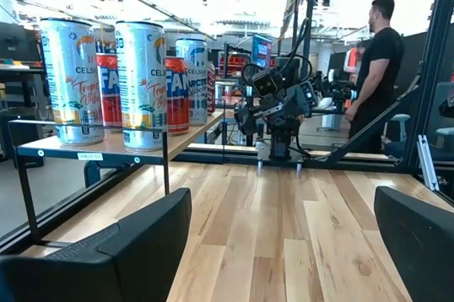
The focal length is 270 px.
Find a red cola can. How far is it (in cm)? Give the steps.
Position in the image: (175, 64)
Opposite edges: (176, 57), (179, 132)
Span in pixels = sqrt((179 - 176)^2 + (132 - 57)^2) = 75 px
Physical span: about 11.7 cm
Depth = focal length * physical span / span in pixels = 270 * 11.7 / 75 = 42.1 cm
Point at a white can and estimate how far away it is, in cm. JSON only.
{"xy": [141, 53], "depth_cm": 32.4}
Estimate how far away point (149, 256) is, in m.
0.075
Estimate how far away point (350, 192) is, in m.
0.618
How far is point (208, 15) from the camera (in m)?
3.807
